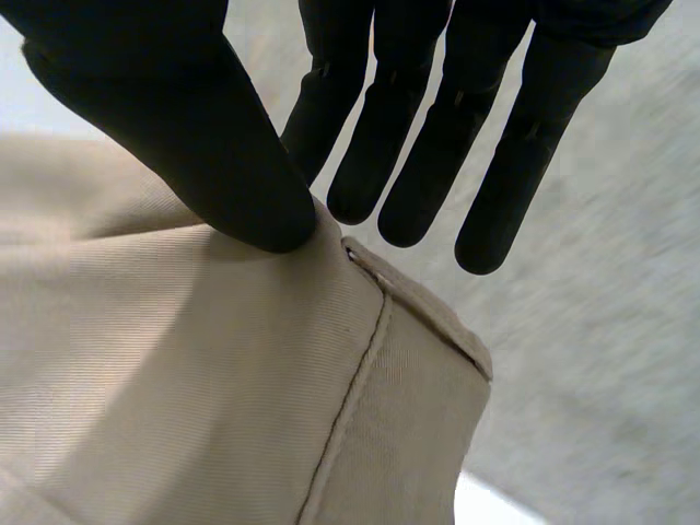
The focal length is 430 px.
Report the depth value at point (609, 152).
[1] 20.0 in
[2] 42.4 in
[1] 20.0 in
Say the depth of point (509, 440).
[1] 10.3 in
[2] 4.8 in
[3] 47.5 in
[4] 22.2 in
[4] 22.2 in
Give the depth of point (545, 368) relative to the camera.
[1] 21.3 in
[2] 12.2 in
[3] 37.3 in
[1] 21.3 in
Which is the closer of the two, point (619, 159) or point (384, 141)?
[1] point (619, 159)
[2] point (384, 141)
[2] point (384, 141)
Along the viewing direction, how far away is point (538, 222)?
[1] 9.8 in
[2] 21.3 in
[2] 21.3 in
